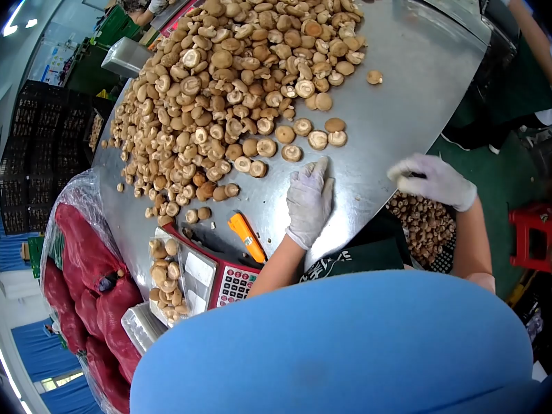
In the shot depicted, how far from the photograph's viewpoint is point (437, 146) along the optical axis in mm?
898

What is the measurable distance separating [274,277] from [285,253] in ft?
0.163

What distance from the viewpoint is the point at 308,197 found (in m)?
0.370

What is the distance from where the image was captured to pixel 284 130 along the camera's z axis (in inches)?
17.32

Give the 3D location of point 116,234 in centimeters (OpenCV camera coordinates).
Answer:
(-73.7, 12.4, 77.0)

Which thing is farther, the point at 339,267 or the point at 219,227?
the point at 219,227

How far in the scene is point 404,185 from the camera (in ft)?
0.970

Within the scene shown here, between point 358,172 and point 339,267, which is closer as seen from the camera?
point 339,267

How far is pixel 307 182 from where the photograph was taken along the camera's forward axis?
382 millimetres

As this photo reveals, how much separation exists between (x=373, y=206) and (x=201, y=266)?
38.3cm

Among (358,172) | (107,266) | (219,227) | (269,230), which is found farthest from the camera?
(107,266)

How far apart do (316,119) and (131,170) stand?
27.05 inches

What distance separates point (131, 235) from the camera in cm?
70.7

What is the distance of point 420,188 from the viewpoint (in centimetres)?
27.6

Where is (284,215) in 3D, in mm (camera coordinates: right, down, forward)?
(19, 19, 478)

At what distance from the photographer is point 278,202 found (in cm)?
48.1

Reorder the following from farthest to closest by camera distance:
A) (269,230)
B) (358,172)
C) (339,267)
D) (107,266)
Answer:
(107,266), (269,230), (358,172), (339,267)

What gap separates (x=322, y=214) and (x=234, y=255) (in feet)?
0.860

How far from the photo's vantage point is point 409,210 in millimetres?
945

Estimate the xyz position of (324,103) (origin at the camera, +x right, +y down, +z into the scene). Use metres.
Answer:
(0.103, -0.221, 0.409)

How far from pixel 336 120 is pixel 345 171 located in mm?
109

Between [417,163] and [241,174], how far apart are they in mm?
388

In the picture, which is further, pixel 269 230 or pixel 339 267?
pixel 269 230
